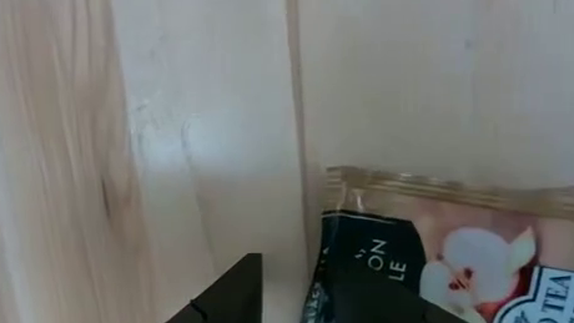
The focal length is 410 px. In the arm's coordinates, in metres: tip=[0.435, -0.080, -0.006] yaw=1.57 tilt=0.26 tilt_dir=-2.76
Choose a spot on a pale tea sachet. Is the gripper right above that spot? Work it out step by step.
Pale tea sachet: pixel (486, 284)
Where the gripper would land: (300, 273)
Gap right in the image ~ 0.047 m
Gap up in the image ~ -0.001 m
Image right, in the arm's axes = (cos(yaw), sin(yaw)) = (cos(1.57), sin(1.57)) = (0.001, 1.000)
Image up, in the arm's axes = (-sin(yaw), cos(yaw)) = (-1.000, 0.001)
Move = gap right * image right + gap up * image up = 0.047 * (0.001, 1.000) + (-0.001) * (-1.000, 0.001) = (0.001, 0.047) m
New position = tip + move = (0.435, -0.080) + (0.001, 0.047) = (0.436, -0.033) m
Length of the move = sqrt(0.001**2 + 0.047**2) = 0.047 m
Lined up (within 0.02 m)? 0.047 >= 0.02, so no
